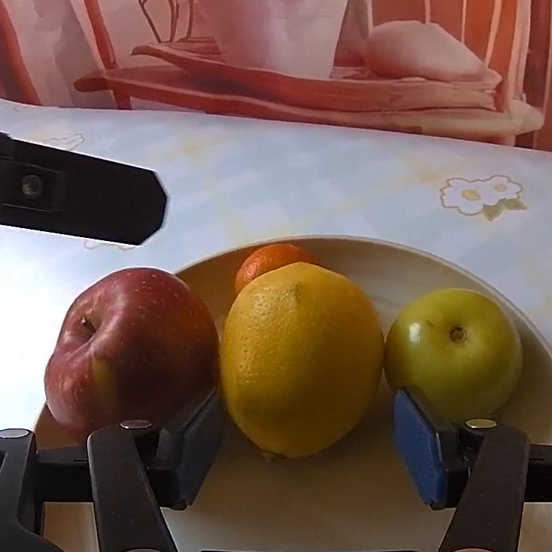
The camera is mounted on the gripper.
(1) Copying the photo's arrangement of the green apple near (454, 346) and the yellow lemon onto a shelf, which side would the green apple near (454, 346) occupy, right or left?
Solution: right
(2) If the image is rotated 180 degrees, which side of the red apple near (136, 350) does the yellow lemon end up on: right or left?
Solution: left
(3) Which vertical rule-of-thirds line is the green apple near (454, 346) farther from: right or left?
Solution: left
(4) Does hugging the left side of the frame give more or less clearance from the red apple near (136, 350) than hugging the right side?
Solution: less
